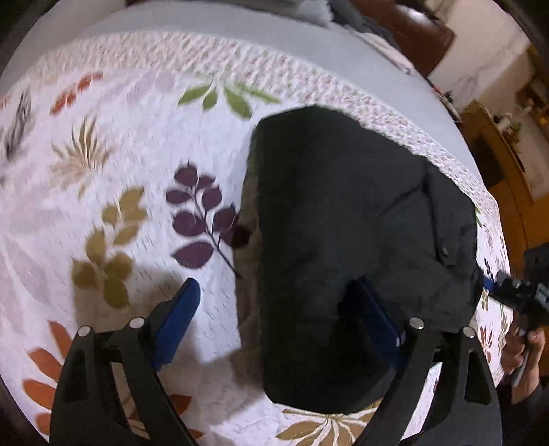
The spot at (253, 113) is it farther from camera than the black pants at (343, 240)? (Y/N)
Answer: Y.
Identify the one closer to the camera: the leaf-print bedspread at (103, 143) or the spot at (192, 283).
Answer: The spot at (192, 283).
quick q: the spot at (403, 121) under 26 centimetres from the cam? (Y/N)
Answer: N.
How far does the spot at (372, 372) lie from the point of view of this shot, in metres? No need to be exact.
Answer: 0.09 metres.
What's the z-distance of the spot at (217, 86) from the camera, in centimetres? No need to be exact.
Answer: 22 centimetres.
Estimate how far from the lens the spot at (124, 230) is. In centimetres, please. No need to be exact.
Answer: 13 centimetres.
